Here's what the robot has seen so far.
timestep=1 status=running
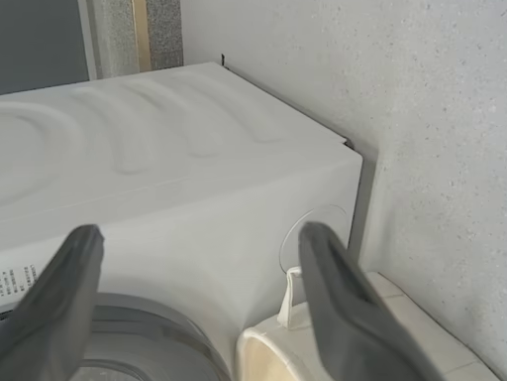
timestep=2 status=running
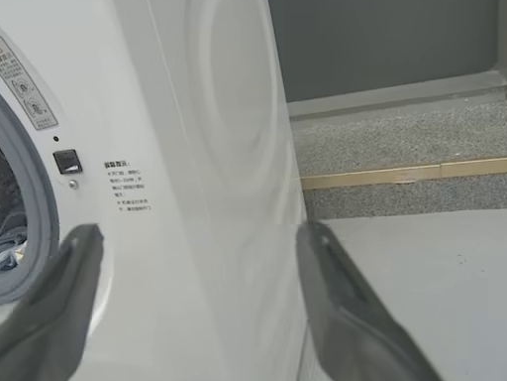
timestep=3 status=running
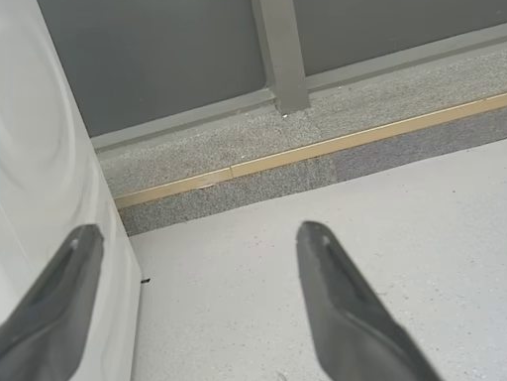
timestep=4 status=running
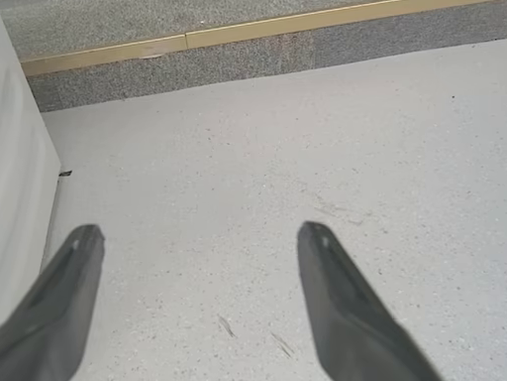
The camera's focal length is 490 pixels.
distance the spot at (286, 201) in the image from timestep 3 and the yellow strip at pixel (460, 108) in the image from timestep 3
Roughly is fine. 455 millimeters
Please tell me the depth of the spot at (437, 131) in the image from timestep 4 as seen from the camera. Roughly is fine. 806 millimeters
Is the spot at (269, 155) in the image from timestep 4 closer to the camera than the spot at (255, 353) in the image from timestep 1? No
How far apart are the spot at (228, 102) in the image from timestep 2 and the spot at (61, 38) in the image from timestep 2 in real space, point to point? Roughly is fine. 215 millimeters
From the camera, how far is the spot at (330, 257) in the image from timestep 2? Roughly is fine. 100 millimeters
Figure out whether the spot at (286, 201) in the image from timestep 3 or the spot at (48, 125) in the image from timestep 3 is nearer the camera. The spot at (48, 125) in the image from timestep 3
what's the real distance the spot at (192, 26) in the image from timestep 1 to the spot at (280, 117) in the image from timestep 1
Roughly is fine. 459 millimeters
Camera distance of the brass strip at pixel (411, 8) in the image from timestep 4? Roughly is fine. 920 millimeters
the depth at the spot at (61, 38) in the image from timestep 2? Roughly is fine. 336 millimeters
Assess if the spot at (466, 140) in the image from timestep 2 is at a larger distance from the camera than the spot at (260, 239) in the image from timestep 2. Yes
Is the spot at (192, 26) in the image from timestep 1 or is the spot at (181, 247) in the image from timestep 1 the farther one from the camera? The spot at (192, 26) in the image from timestep 1
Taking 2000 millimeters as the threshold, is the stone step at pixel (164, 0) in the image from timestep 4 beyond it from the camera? No
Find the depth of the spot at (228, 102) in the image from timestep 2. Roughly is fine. 519 millimeters
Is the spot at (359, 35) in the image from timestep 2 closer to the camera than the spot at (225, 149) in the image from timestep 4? No
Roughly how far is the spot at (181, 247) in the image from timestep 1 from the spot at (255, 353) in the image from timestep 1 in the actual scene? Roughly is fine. 216 millimeters
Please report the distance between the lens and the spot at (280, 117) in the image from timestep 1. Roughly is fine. 698 millimeters
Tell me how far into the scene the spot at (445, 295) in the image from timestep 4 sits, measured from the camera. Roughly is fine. 596 millimeters
